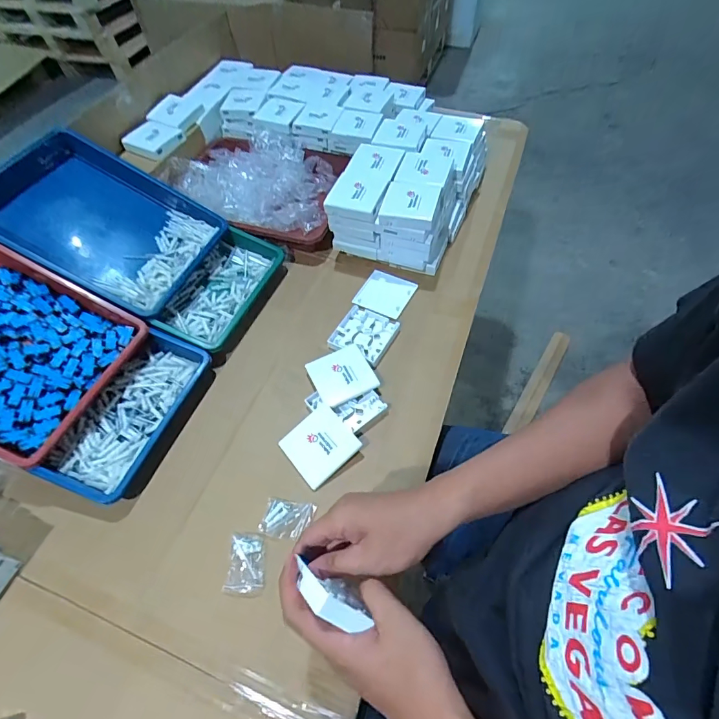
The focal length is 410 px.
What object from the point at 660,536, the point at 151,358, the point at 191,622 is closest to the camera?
the point at 660,536

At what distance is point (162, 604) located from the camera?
1.526ft

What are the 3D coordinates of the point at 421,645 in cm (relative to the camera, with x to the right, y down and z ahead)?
(4.8, 22.1, 31.9)

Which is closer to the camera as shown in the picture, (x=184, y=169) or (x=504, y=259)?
(x=184, y=169)

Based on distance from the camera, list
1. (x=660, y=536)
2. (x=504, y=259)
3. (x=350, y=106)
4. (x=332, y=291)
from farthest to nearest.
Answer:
(x=504, y=259)
(x=350, y=106)
(x=332, y=291)
(x=660, y=536)

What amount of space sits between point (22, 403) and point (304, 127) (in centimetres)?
64.8

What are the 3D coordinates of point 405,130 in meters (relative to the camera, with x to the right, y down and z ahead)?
(0.081, -0.398, 0.718)

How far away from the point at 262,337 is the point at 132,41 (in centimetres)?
236.3

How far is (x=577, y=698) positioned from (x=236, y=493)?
0.418 metres

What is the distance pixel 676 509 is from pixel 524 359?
1.300 metres

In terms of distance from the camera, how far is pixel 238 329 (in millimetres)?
670

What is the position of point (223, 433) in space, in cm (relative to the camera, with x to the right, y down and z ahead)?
(-19.3, 10.5, 58.3)

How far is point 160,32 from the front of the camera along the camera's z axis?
1298mm

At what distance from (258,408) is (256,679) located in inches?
12.48

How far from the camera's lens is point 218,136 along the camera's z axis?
85.9cm

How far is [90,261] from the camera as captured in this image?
0.632m

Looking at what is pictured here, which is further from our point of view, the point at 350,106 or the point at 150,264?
the point at 350,106

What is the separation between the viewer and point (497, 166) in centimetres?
102.9

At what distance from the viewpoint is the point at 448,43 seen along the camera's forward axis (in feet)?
6.581

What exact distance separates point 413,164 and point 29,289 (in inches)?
23.94

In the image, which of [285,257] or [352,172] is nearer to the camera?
[352,172]

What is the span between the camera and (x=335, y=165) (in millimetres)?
841

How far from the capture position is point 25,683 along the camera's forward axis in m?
0.435
